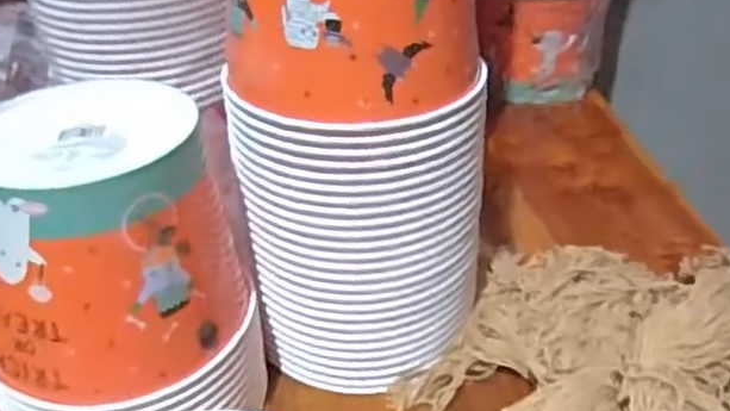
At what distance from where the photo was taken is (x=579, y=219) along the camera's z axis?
70.8cm

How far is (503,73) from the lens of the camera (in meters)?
0.89

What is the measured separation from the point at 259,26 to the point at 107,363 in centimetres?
20.1

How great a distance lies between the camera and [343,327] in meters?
0.55

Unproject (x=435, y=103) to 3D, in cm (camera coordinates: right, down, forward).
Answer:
(4.0, -5.8, 45.0)

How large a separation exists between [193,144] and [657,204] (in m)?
0.46

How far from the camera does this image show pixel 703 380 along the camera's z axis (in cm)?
48.2

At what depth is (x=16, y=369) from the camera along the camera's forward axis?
1.472 ft

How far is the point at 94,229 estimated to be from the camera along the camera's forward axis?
40.0 cm

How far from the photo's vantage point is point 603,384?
1.558 ft

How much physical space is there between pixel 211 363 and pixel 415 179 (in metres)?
0.17

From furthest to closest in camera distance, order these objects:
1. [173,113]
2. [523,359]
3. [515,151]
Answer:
[515,151], [523,359], [173,113]

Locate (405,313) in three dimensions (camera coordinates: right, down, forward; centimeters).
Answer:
(2.7, 7.3, 54.4)

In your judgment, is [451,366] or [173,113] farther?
[451,366]

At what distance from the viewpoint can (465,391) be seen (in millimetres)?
550

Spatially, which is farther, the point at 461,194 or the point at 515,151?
the point at 515,151

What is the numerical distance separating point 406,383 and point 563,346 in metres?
0.11

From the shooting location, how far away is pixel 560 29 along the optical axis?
2.865ft

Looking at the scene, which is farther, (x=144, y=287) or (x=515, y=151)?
(x=515, y=151)

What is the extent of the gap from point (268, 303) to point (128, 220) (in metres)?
0.16

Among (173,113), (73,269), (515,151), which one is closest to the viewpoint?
(73,269)

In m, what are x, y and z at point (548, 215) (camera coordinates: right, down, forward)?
(0.163, 0.008, 0.714)

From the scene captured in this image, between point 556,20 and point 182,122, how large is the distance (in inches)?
21.42
